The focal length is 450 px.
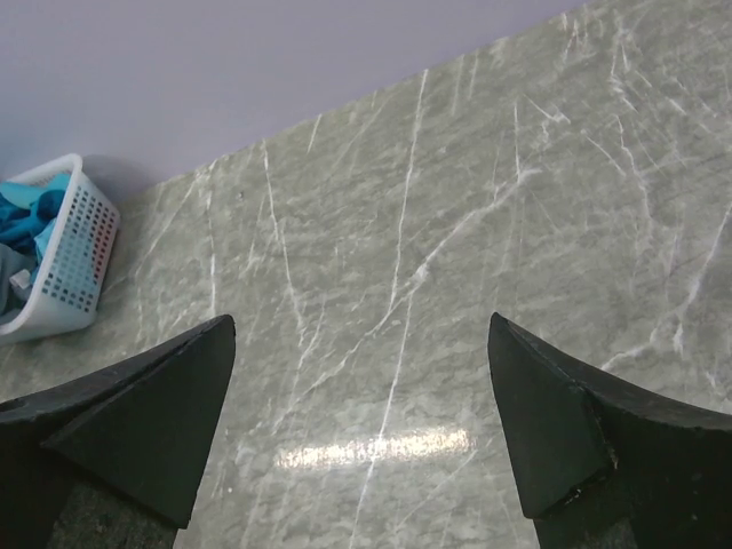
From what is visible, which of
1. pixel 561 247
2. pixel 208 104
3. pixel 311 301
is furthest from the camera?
pixel 208 104

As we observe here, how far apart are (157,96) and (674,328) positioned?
0.615m

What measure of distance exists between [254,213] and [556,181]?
14.26 inches

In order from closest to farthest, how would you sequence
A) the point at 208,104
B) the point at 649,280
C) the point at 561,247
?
the point at 649,280
the point at 561,247
the point at 208,104

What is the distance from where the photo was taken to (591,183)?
405mm

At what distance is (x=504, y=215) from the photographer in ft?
1.407

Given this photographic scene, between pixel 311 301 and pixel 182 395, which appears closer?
pixel 182 395

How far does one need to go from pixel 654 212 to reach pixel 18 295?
0.743 meters

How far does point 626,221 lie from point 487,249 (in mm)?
118

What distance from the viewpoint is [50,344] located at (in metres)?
0.652

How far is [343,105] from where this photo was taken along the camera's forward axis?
1.933ft

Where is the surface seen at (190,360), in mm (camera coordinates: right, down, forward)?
(-47, 23, 114)

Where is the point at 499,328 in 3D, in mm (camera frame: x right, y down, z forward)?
(38, 17, 137)

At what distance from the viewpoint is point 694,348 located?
323 mm

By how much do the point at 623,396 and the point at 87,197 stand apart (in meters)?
0.713

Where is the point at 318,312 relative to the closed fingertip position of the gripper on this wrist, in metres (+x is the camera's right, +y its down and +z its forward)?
(-0.054, 0.024, 0.326)

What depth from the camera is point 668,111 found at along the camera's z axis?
40.1 centimetres

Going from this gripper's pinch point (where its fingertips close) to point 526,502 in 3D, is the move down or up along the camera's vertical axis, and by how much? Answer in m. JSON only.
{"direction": "down", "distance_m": 0.039}

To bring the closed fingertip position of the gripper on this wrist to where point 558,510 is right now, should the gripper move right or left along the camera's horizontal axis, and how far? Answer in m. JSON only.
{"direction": "right", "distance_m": 0.043}

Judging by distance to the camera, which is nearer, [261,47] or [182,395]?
[182,395]

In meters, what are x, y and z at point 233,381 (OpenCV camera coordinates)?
(-0.153, 0.118, 0.486)

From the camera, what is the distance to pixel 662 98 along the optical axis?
0.409 metres

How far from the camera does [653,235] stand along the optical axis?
1.198ft

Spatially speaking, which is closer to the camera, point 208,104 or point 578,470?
point 578,470

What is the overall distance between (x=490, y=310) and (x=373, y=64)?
1.114ft

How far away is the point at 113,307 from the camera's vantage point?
62.5 cm

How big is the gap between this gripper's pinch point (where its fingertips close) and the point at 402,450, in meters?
0.270
